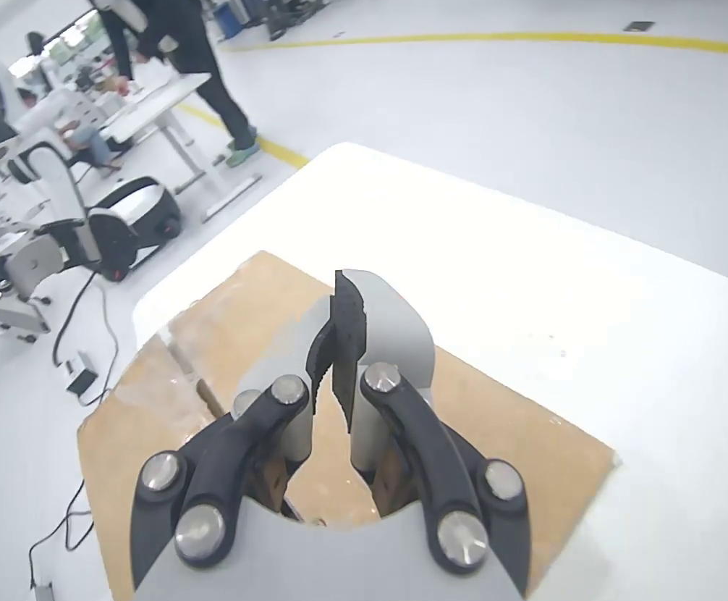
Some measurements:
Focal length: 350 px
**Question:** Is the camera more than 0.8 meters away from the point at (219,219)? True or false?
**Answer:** True.

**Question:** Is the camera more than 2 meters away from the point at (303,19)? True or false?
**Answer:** True.

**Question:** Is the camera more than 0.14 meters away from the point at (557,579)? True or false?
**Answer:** True.

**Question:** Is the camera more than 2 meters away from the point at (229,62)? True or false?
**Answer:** True.

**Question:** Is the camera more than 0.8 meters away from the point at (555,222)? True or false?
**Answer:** False.

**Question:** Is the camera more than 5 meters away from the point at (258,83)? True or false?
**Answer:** False.

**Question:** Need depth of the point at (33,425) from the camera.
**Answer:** 1.48 meters.

